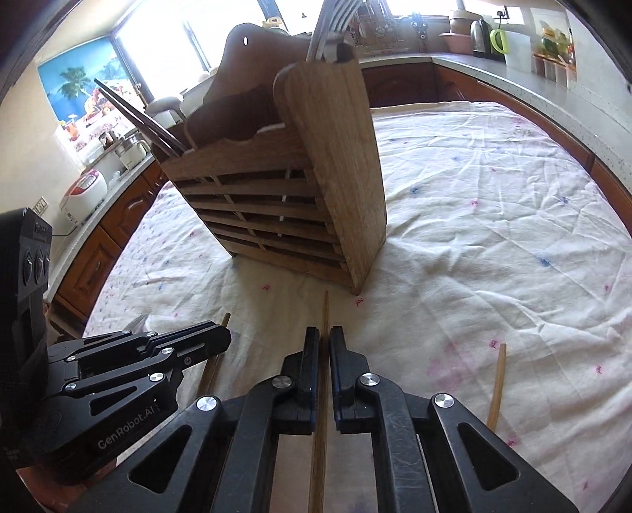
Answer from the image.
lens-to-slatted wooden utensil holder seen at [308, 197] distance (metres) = 0.11
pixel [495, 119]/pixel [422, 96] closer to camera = pixel [495, 119]
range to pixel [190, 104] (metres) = 1.37
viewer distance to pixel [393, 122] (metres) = 0.31
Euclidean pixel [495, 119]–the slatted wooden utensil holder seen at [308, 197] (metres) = 0.37
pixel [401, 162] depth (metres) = 0.24
